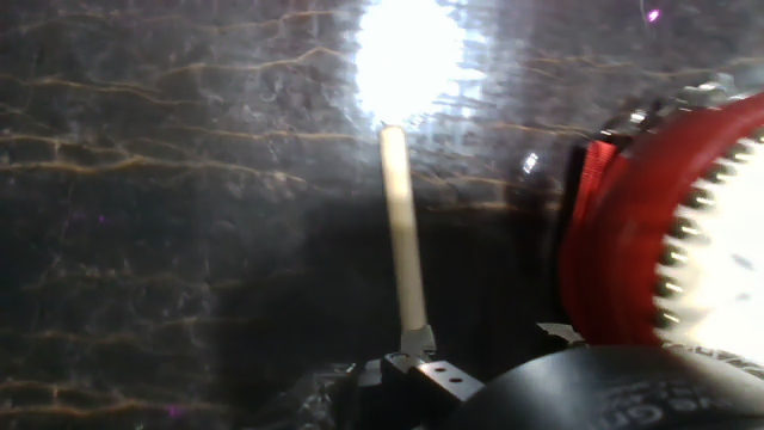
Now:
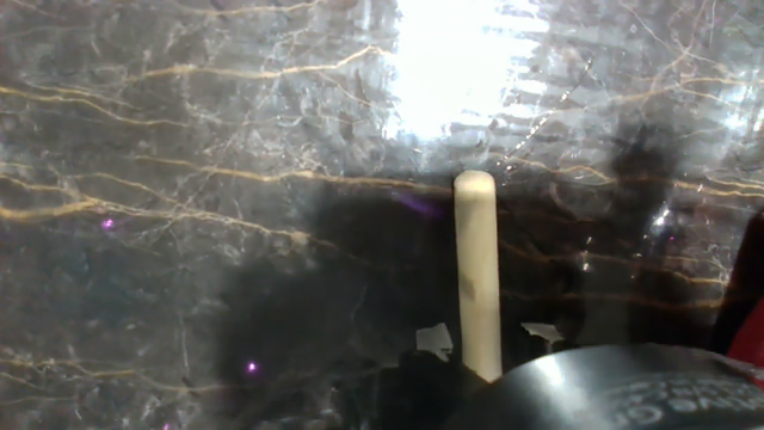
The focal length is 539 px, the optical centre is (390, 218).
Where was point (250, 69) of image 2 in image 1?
[241, 65]
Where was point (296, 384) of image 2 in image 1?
[282, 276]
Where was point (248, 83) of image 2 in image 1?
[240, 73]
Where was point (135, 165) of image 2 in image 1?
[166, 132]
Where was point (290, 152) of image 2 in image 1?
[270, 118]
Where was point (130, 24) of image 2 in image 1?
[160, 38]
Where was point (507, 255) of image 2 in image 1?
[418, 180]
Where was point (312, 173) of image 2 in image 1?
[286, 132]
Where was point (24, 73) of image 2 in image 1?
[89, 73]
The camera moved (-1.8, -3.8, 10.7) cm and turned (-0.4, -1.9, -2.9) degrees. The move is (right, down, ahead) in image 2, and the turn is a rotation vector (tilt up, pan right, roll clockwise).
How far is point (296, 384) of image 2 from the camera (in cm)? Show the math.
Match in image 1: (282, 276)
Lens distortion: small
Corrected for the turn = (282, 276) rotated by (0.4, 1.9, 2.9) degrees = (298, 267)
Shift in y = 267 - 384 = -117 px
Pixels from centre = 267 - 218 = 49 px
Depth = (focal length * move down - pixels from centre * move ahead) / shift = (539 * (-3.8) - 49 * 10.7) / (-117) = (-2048.2 - 524.3) / (-117) = -2572.5 / (-117) = 22.0 cm
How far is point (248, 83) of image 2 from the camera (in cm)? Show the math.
Match in image 1: (240, 73)
Lens distortion: small
Corrected for the turn = (240, 73) rotated by (0.4, 1.9, 2.9) degrees = (266, 63)
Shift in y = 63 - 83 = -20 px
Pixels from centre = 63 - 218 = -155 px
Depth = (focal length * move down - pixels from centre * move ahead) / shift = (539 * (-3.8) - (-155) * 10.7) / (-20) = (-2048.2 - (-1658.5)) / (-20) = -389.7 / (-20) = 19.5 cm
